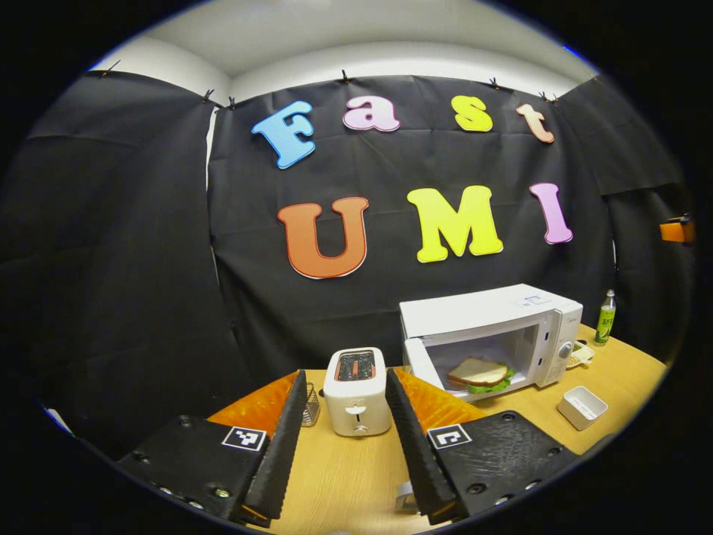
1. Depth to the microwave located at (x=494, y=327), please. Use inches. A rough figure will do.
15 in
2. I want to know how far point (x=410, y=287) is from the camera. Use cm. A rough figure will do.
78 cm
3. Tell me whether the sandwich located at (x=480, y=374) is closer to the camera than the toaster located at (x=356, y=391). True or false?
false
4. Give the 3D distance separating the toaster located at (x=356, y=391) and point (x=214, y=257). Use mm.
666 mm
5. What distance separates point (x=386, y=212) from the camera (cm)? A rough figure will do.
77 cm
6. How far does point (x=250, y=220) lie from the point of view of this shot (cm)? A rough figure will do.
75 cm
